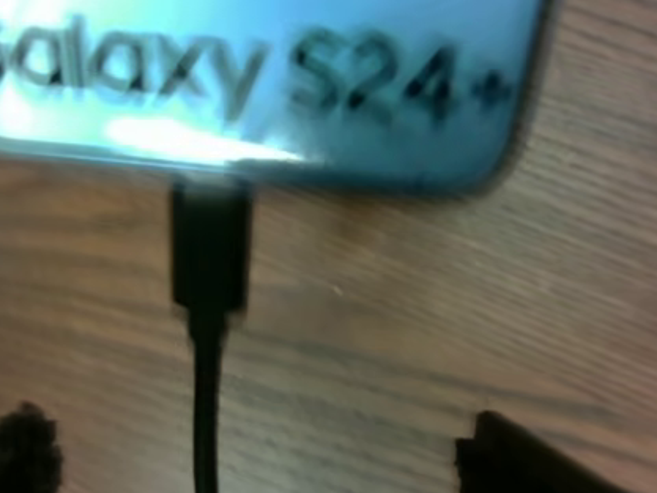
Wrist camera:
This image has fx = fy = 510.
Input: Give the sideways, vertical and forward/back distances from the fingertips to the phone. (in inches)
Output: 0.3 inches to the right, 2.6 inches up and 0.6 inches back to reach the phone.
